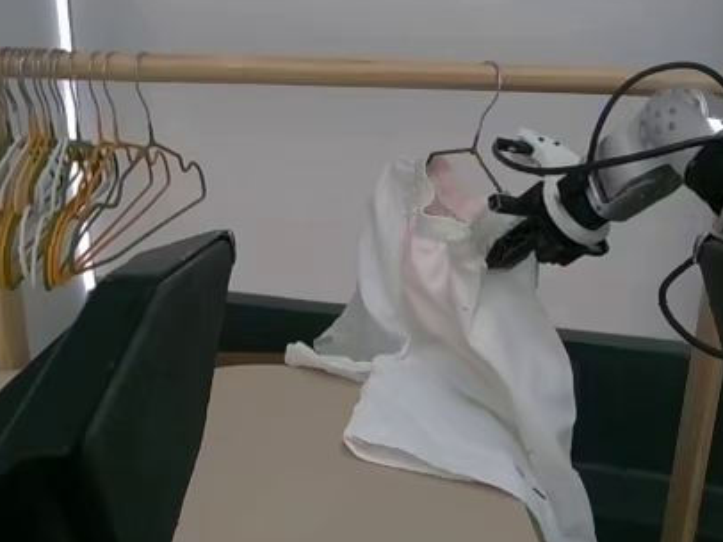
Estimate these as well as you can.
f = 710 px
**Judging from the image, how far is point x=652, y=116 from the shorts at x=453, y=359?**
About 0.303 m.

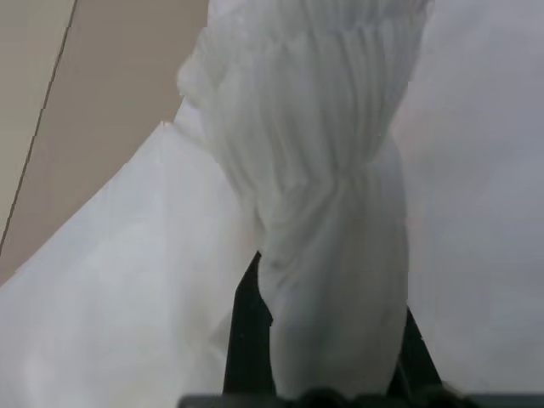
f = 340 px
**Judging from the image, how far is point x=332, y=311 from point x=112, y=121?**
About 0.195 m.

